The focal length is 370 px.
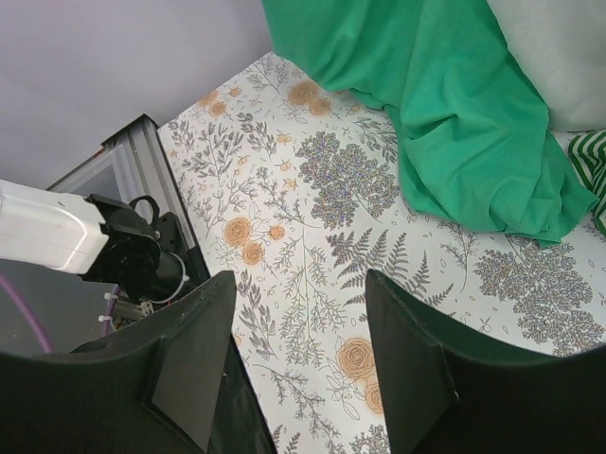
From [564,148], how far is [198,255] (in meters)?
0.432

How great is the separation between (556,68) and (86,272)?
17.78 inches

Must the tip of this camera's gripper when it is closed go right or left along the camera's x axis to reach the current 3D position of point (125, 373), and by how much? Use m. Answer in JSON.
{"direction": "left", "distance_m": 0.027}

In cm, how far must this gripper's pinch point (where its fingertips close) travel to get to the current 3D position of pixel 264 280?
29.5

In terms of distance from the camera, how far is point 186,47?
56.1 centimetres

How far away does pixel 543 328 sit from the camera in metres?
0.325

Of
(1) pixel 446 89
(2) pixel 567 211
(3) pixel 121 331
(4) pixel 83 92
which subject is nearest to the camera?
(3) pixel 121 331

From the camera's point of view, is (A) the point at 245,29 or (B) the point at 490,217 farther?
(A) the point at 245,29

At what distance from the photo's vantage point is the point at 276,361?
39.7 centimetres

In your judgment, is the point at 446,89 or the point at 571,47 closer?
the point at 571,47

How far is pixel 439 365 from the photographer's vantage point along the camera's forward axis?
6.9 cm

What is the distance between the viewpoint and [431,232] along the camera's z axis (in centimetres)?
39.1

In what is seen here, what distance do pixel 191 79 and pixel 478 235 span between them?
49.6 cm

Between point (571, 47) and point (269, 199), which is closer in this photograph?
point (571, 47)

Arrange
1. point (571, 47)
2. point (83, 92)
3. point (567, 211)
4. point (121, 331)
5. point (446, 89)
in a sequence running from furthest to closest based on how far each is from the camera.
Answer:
point (83, 92)
point (446, 89)
point (567, 211)
point (571, 47)
point (121, 331)

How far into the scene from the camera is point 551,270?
1.114 ft

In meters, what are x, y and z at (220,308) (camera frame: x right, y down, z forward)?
(-0.027, 0.025, 0.121)

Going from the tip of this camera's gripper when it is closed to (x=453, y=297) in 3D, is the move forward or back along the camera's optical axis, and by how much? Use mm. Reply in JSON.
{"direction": "forward", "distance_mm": 211}

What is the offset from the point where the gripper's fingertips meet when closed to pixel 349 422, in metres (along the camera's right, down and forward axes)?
(0.046, 0.162, 0.201)

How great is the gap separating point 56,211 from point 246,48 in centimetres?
41.8

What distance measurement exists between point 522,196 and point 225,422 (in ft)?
1.198

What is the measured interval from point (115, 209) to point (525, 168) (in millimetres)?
397

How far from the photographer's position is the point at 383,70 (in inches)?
16.79

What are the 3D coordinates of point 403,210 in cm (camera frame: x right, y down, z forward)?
(11.1, -2.3, 41.1)

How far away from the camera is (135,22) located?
0.507 meters

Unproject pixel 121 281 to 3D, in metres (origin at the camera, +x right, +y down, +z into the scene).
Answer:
(-0.185, 0.051, 0.376)

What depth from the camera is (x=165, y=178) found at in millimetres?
559
